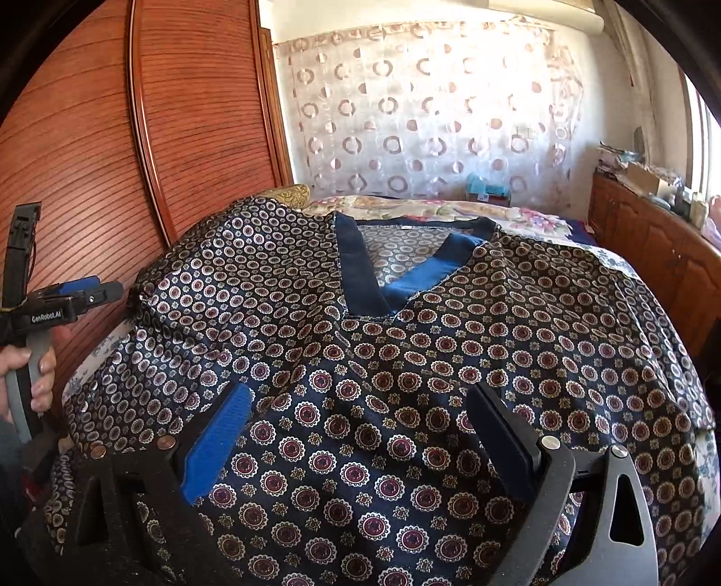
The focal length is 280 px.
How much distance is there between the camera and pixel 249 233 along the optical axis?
0.323 meters

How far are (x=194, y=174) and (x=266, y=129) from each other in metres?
0.474

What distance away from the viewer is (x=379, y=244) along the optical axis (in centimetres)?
28.6

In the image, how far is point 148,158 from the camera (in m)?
0.580

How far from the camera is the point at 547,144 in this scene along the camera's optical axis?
51.73 inches

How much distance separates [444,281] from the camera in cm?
22.2

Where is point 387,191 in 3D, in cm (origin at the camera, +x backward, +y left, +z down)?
(-193.9, -21.3, -86.0)

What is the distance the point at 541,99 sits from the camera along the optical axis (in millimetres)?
1146

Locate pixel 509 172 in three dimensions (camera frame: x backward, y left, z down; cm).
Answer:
(-154.7, -102.4, -91.8)

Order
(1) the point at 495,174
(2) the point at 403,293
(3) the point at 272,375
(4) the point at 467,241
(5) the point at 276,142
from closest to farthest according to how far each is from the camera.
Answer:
(3) the point at 272,375 → (2) the point at 403,293 → (4) the point at 467,241 → (5) the point at 276,142 → (1) the point at 495,174

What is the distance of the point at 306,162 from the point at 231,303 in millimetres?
2139

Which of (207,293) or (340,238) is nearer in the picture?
(207,293)

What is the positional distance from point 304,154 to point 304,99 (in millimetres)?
471

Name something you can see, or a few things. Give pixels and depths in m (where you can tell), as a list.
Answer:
- plain blue V-neck band (361, 275)
- circle-patterned curtain (429, 113): 1.518 m
- bed (541, 220): 1.018 m

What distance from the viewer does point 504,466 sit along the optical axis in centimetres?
6.7

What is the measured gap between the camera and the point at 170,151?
658 millimetres

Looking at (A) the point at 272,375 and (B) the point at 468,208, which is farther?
(B) the point at 468,208

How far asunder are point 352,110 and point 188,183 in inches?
56.56
